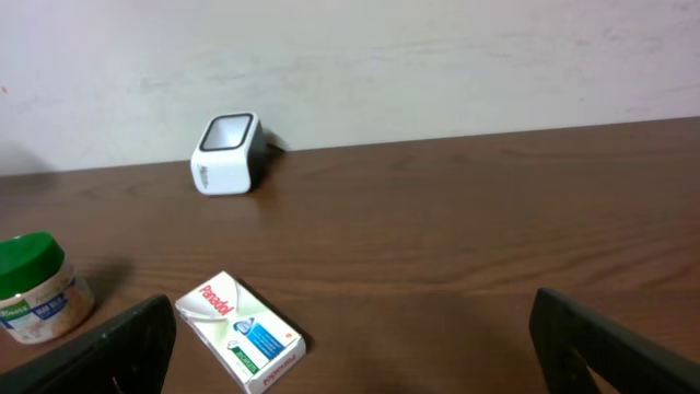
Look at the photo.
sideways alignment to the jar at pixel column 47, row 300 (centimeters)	left 26.1
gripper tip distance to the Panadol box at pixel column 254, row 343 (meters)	0.196
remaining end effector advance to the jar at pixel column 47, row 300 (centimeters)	16.6
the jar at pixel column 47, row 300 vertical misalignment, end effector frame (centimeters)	down 13.8
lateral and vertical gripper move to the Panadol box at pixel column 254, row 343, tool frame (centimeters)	left 6.9, down 13.7
